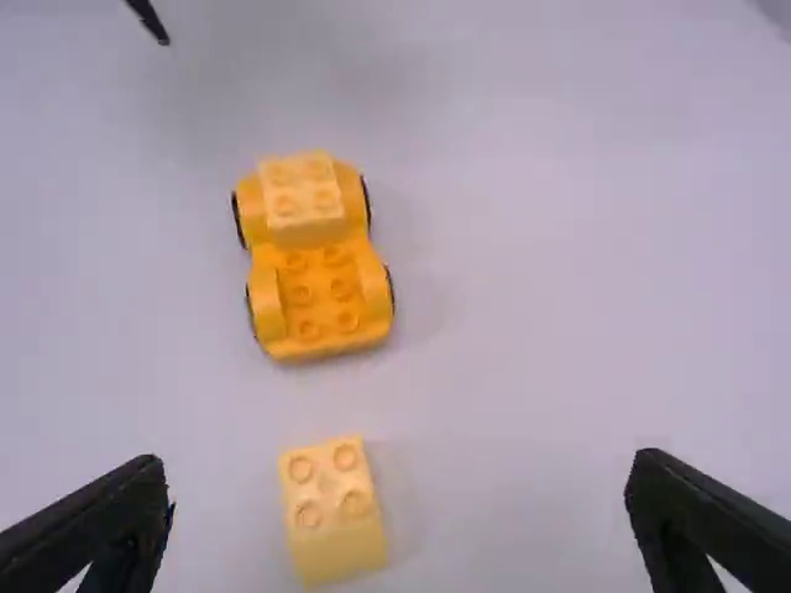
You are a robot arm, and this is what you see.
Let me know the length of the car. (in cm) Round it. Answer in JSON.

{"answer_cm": 9}

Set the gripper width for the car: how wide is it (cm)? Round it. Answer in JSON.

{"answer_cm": 5}

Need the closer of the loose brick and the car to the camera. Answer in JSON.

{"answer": "loose brick"}

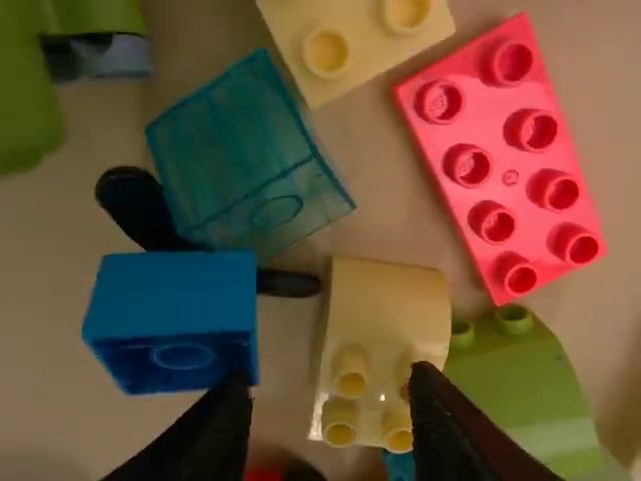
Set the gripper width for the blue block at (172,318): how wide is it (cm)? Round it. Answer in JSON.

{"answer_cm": 3}

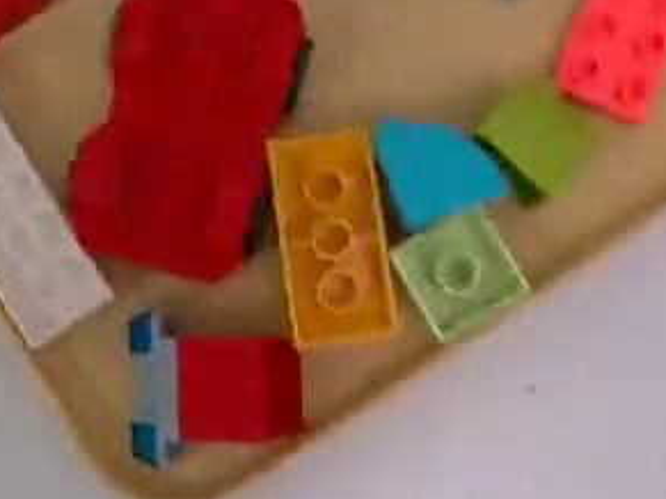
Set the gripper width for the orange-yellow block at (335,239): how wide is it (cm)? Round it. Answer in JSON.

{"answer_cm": 3}

